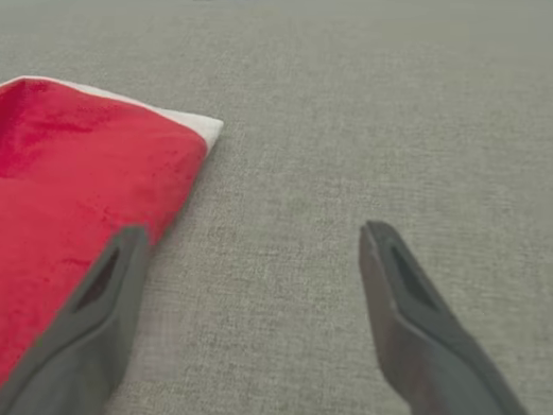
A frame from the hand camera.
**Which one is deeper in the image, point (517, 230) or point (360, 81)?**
point (360, 81)

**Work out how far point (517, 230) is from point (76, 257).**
roughly 161 mm

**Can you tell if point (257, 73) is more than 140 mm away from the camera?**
yes

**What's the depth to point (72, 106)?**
roughly 216 mm

